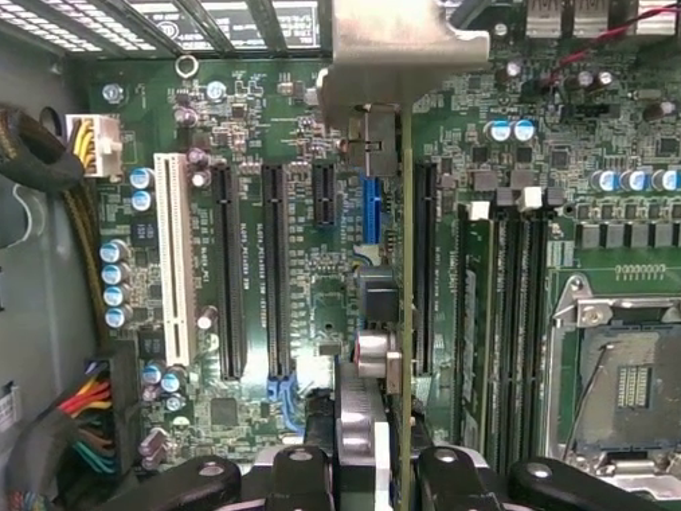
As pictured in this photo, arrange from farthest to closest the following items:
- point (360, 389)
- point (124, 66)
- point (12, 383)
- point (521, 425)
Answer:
point (521, 425) > point (124, 66) > point (12, 383) > point (360, 389)

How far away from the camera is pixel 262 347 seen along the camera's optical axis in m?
0.228

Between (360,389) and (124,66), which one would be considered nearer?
(360,389)

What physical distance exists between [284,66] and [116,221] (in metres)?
0.094

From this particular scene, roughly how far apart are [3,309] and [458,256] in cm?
16.9

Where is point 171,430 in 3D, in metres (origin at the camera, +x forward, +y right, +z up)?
(0.234, -0.075, -0.078)

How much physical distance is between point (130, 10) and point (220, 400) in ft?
0.512

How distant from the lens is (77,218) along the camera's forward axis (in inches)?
8.18

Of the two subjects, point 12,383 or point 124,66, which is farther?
point 124,66

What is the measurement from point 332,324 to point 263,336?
1.18 inches

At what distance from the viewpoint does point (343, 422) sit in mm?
121

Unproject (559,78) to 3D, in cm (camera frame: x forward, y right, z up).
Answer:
(19.5, 8.1, 6.6)

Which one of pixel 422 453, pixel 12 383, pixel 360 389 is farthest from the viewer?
pixel 12 383

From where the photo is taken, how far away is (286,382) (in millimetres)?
221

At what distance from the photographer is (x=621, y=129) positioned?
0.717 ft

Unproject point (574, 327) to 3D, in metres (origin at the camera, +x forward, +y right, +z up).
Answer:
(0.230, 0.102, -0.031)

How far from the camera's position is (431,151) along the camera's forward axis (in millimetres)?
218

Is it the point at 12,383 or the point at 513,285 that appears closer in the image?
the point at 12,383

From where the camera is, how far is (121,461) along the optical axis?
21.0 cm

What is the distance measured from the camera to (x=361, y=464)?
11.0 centimetres

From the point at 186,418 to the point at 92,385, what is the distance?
4.7 cm

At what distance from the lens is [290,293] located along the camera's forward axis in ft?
0.739

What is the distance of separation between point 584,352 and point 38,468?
0.703ft
